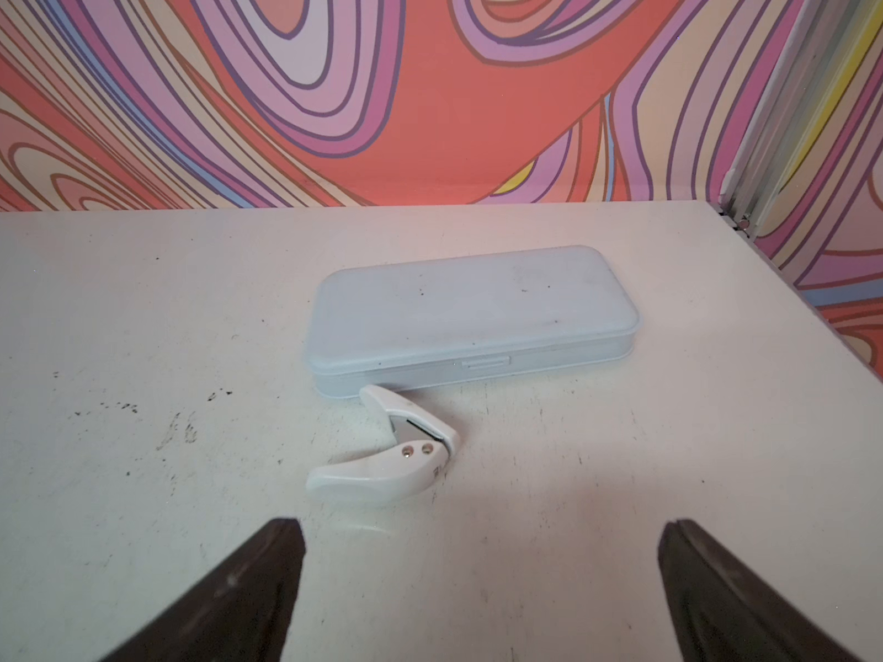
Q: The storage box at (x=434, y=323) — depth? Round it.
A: Roughly 22 centimetres from the viewpoint.
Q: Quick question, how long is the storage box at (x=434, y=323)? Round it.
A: 20 centimetres.
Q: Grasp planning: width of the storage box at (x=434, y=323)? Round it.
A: Best guess: 9 centimetres.
